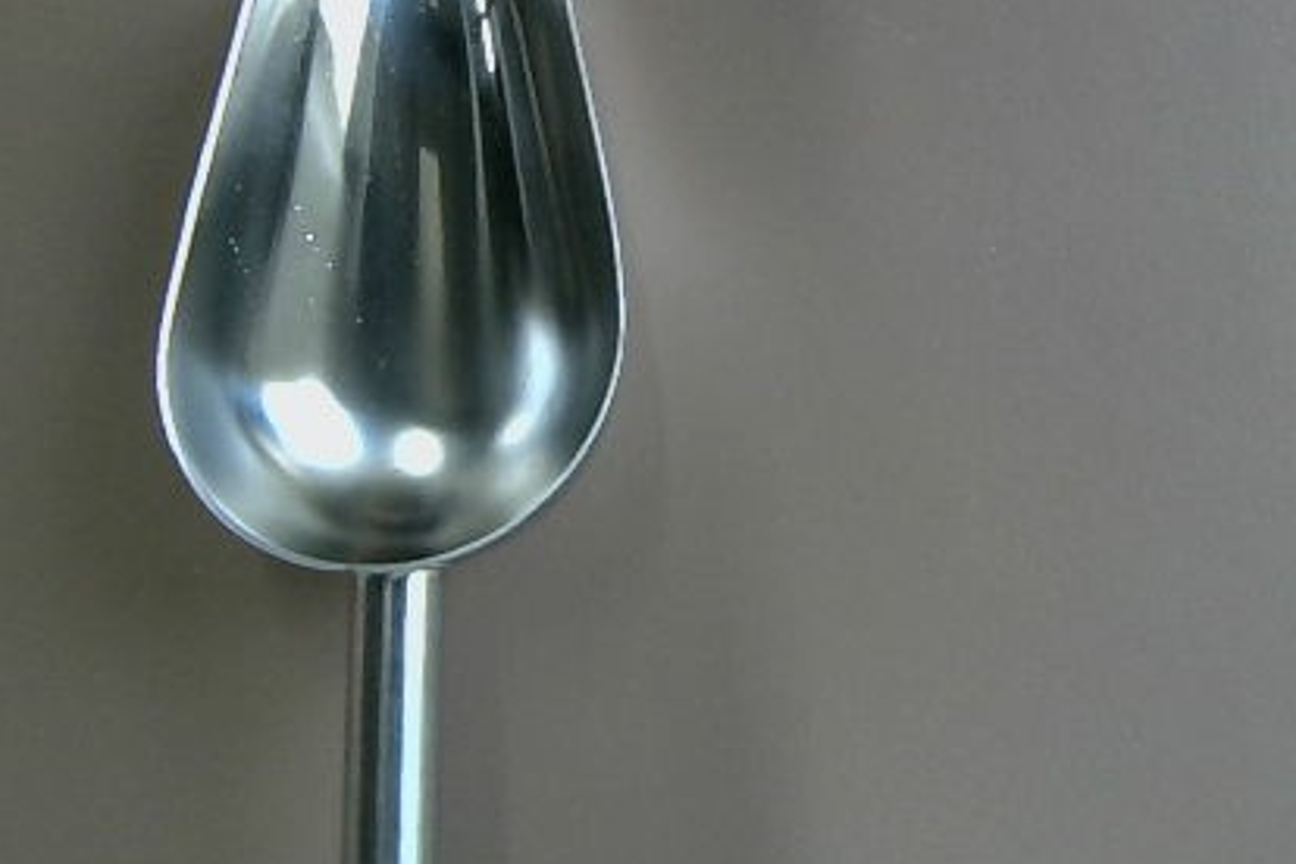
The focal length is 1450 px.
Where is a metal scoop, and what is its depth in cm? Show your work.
Location: (396, 289)
Edges: (162, 416), (543, 505)
Span in pixels = sqrt((543 - 162)^2 + (505 - 416)^2) = 391 px
Actual span: about 8.3 cm
Depth = focal length * actual span / span in pixels = 1450 * 8.3 / 391 = 30.8 cm
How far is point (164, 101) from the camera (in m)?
0.342
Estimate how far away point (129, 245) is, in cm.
34.1
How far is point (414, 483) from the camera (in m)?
0.311
